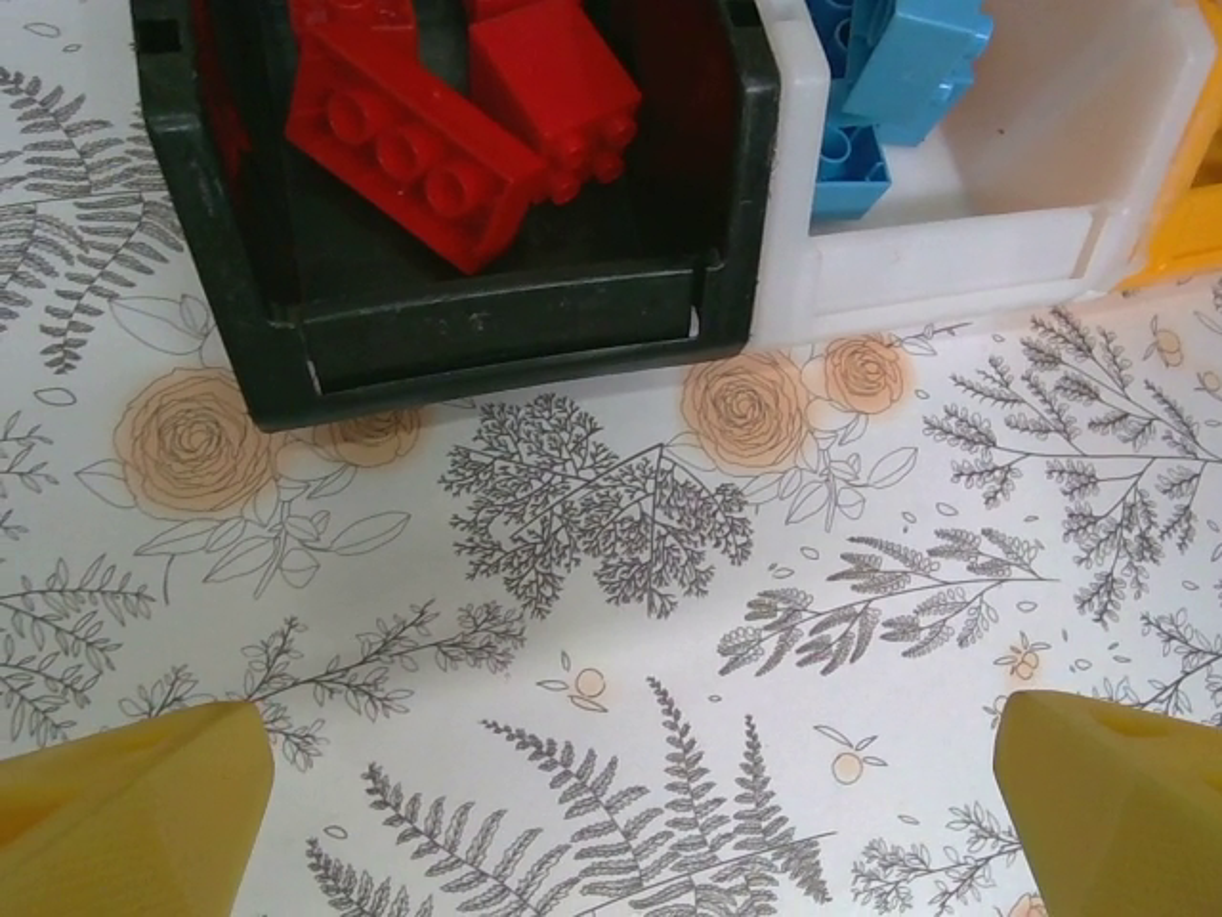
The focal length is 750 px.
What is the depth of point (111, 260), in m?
0.195
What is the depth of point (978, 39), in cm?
16.8
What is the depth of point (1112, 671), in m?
0.221
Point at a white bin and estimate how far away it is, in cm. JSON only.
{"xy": [1072, 161], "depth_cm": 21.6}
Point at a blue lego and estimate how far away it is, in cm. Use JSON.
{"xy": [854, 176], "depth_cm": 22.3}
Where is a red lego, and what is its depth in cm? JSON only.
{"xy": [375, 119], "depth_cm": 18.7}
